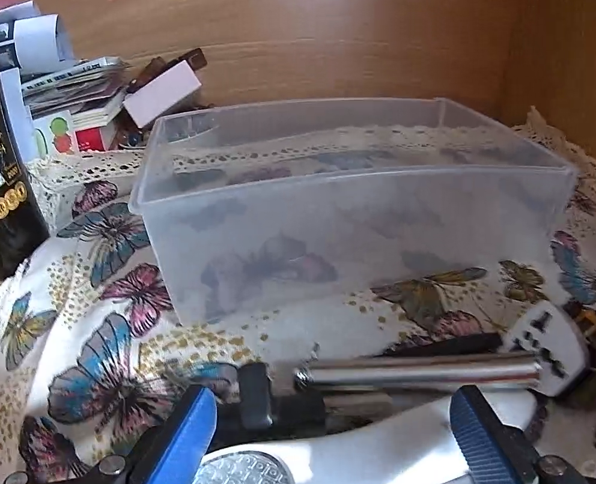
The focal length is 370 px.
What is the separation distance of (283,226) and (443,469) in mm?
115

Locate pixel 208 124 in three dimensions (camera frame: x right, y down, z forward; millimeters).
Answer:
(-74, -98, 287)

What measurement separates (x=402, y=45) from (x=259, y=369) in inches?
17.17

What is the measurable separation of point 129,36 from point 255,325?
35.1 cm

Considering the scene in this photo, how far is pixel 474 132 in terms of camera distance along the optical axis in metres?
0.278

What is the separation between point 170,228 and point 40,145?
8.68 inches

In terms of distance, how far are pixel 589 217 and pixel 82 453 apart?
42.9cm

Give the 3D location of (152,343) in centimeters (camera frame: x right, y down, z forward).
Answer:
(-7.3, 4.8, 16.9)

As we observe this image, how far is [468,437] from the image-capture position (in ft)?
0.271

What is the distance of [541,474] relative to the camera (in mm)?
54

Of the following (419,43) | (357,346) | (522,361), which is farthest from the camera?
(419,43)

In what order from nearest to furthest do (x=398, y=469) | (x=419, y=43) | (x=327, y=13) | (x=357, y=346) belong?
1. (x=398, y=469)
2. (x=357, y=346)
3. (x=327, y=13)
4. (x=419, y=43)

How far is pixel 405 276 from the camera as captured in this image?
204 millimetres

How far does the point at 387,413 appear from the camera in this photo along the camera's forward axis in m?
0.133

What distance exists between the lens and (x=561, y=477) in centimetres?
5.0

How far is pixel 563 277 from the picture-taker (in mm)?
209

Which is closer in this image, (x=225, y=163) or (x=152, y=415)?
(x=152, y=415)

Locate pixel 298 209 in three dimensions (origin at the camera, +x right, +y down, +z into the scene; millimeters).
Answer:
(0, -14, 157)

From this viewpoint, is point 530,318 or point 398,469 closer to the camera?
point 398,469

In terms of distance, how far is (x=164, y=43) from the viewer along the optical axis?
0.347m

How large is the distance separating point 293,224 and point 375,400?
0.082 m

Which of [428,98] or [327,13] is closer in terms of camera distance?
[327,13]

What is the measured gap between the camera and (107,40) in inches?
12.70
